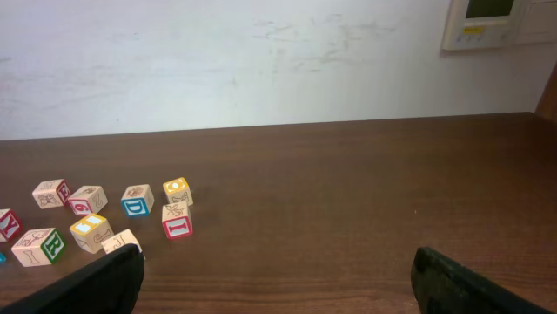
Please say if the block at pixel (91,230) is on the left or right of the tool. left
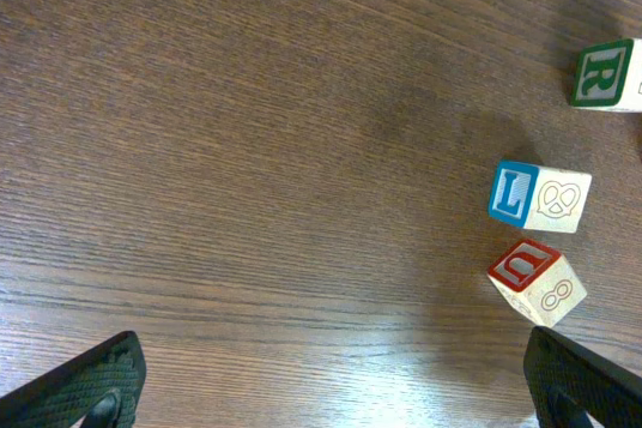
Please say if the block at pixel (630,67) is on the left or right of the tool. right
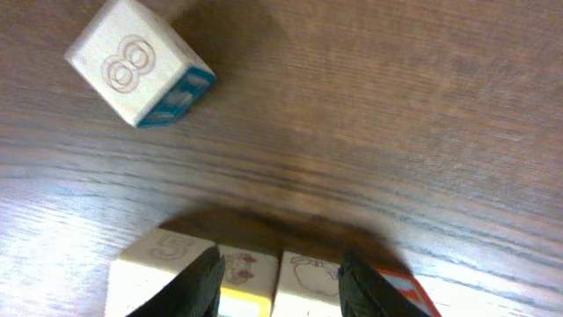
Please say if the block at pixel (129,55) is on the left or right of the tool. left
